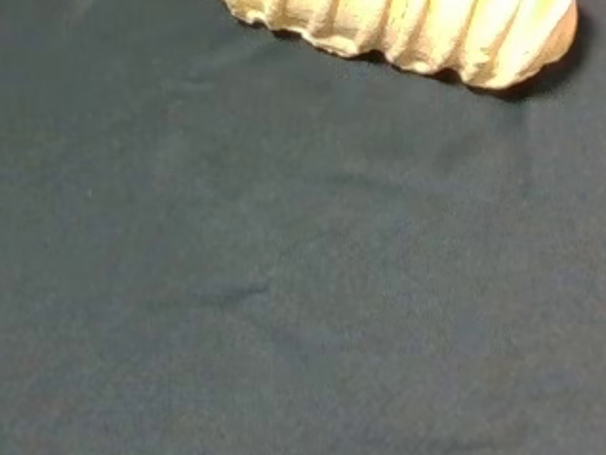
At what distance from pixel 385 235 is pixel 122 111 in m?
0.11

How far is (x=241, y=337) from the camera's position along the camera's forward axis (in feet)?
1.26

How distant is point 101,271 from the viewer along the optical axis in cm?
39.1

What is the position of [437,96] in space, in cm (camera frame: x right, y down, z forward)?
(5.1, -5.0, 44.6)

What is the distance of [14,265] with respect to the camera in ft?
1.27

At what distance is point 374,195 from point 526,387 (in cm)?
8.5

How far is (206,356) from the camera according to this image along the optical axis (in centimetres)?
38.0

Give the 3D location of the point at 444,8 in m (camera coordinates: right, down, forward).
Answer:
(0.051, -0.079, 0.424)

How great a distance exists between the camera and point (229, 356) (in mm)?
381

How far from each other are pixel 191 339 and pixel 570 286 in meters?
0.13

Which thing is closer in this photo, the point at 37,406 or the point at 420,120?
the point at 37,406

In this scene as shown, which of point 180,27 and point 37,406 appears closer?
point 37,406

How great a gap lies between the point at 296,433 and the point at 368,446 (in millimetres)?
23

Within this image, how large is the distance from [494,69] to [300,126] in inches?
2.93

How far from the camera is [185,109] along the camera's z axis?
0.43 m

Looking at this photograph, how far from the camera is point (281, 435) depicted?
37.0 centimetres

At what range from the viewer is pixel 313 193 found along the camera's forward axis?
417 millimetres

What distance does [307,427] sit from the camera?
372 millimetres

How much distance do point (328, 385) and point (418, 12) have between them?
5.52 inches

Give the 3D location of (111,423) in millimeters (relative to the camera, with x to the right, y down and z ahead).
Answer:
(-60, 62, 365)

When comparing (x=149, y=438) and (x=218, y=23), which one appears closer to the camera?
(x=149, y=438)
